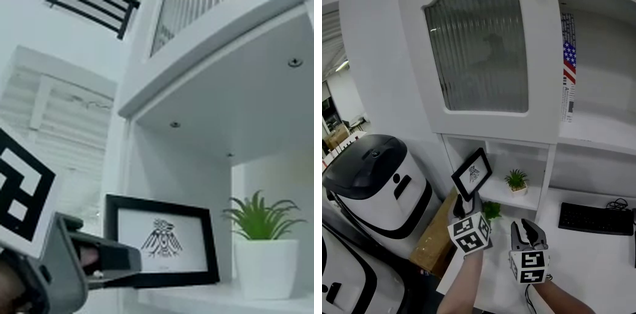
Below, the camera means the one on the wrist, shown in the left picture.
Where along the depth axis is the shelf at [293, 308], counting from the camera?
Looks like 99 millimeters.
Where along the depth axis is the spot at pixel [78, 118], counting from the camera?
Looks like 2791 millimeters.
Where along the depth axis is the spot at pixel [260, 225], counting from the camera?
Looks like 168 millimeters.
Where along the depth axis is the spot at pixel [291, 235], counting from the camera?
Looks like 368 millimeters.
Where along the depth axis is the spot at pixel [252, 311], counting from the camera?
Looks like 114 millimeters.
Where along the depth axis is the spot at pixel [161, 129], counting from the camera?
Looks like 367 millimeters.
